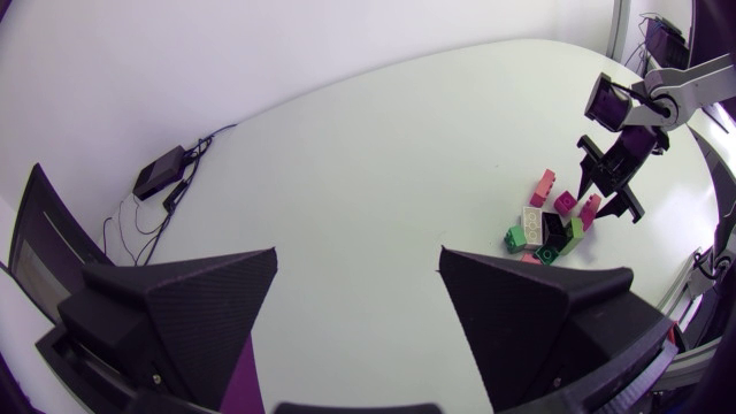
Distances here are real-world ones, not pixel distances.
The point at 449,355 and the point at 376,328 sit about 4 in from each other.
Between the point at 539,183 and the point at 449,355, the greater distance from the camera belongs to the point at 539,183.
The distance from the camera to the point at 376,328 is 13 in.
